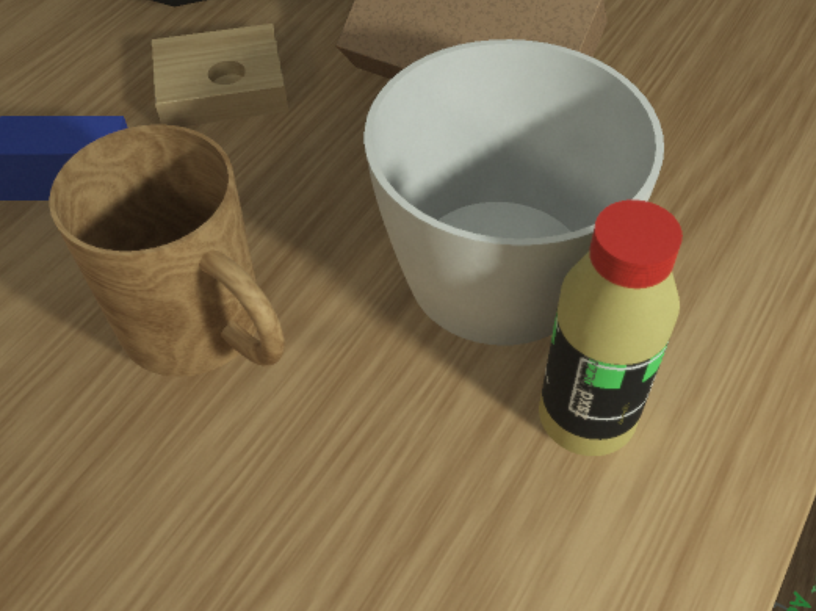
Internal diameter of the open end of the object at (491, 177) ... 12.1 centimeters
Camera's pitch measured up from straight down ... 37°
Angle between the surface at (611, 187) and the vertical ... 11°
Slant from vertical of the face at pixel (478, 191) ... 14°
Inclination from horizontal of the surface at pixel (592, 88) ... 84°
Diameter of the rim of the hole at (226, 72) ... 2.2 centimeters
